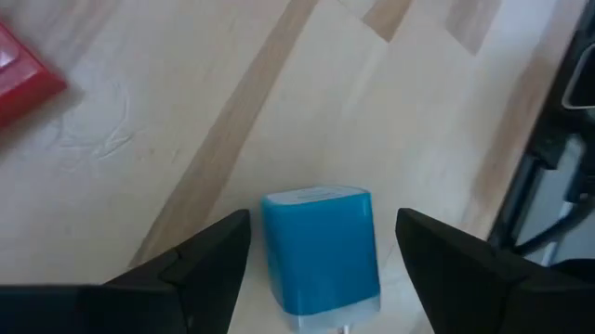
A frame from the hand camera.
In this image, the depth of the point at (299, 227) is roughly 79 millimetres.
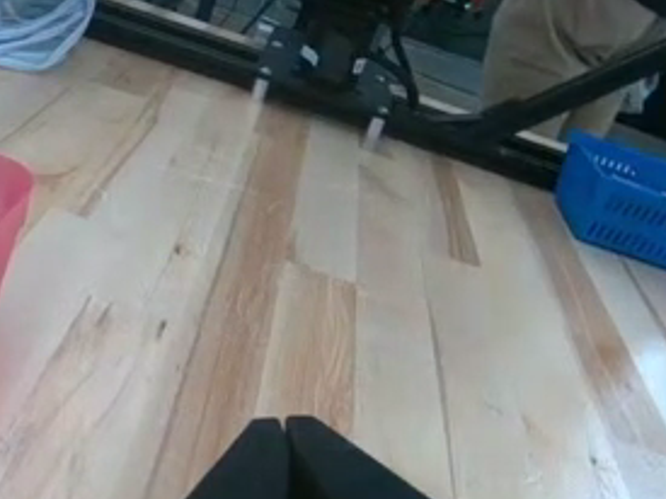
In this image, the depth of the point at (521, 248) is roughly 605 millimetres.
